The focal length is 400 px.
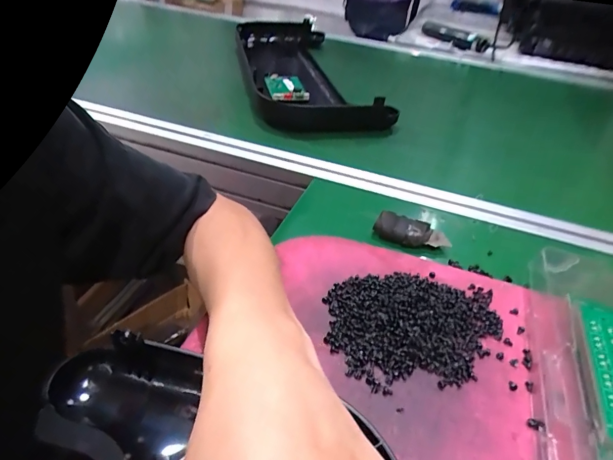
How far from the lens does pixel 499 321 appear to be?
31.0cm

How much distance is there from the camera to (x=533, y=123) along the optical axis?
551 mm

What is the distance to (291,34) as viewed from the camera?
954 millimetres

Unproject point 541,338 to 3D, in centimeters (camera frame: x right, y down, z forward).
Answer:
(17.9, 8.2, 30.4)

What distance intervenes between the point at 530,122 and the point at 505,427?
447 millimetres

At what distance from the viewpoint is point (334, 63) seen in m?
0.940

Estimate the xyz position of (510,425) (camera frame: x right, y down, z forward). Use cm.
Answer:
(13.0, 12.5, 25.4)

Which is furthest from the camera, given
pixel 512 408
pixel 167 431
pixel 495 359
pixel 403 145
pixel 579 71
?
pixel 579 71

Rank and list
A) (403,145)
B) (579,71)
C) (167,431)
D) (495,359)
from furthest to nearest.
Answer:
(579,71)
(403,145)
(495,359)
(167,431)

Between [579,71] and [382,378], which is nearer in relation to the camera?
[382,378]

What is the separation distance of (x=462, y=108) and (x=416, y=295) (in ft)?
1.629

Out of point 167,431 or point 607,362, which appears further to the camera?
point 607,362

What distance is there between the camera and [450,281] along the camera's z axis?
343mm

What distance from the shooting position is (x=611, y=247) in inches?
16.32

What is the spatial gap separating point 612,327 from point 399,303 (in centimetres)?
15.0

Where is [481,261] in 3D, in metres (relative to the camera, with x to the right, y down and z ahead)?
(0.173, 0.031, 0.393)

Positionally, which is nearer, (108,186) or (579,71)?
(108,186)

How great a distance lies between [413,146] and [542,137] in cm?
17.0

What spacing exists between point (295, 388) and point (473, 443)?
14.5cm

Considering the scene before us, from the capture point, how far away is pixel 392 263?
355mm

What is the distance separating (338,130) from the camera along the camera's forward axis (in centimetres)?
58.8

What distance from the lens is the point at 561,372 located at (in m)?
0.270

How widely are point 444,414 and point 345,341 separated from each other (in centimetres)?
7.8
